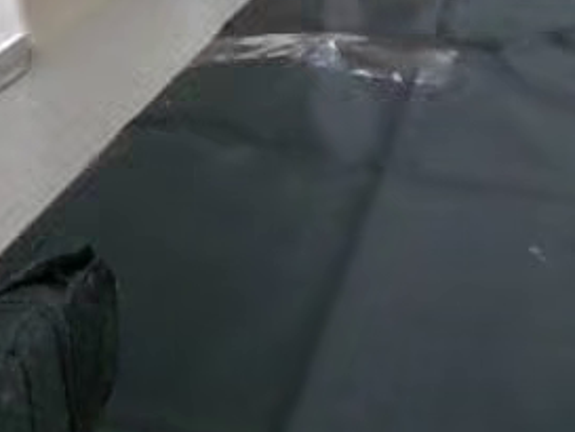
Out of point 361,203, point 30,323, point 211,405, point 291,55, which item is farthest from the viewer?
point 291,55

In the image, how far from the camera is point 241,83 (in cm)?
51.9

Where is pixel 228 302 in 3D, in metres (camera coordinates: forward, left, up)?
(0.342, 0.023, -0.034)

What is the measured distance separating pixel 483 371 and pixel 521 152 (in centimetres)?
17.5

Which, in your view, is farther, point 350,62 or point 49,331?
point 350,62

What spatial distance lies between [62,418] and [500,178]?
14.56 inches

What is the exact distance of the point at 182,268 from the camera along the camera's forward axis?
1.181 feet

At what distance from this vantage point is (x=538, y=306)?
0.342m

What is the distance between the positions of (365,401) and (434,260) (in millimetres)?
92

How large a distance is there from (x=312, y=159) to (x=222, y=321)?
0.440 ft

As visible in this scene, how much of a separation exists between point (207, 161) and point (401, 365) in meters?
0.170

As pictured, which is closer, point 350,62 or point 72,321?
point 72,321

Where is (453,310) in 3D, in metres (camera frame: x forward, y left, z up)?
(0.340, -0.066, -0.038)

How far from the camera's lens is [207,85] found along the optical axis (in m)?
0.515

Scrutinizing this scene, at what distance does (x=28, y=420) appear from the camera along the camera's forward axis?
75 mm

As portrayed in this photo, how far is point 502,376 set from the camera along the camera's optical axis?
30.9 centimetres

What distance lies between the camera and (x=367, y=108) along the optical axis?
19.32 inches

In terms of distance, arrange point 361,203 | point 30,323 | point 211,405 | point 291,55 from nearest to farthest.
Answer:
point 30,323 < point 211,405 < point 361,203 < point 291,55

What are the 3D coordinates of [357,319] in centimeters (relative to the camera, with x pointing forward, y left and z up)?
(33.4, -2.7, -4.0)

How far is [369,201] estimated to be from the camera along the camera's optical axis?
40.7 cm

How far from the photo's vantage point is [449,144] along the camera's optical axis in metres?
0.455

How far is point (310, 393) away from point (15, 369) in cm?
23.4

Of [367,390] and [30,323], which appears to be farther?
[367,390]
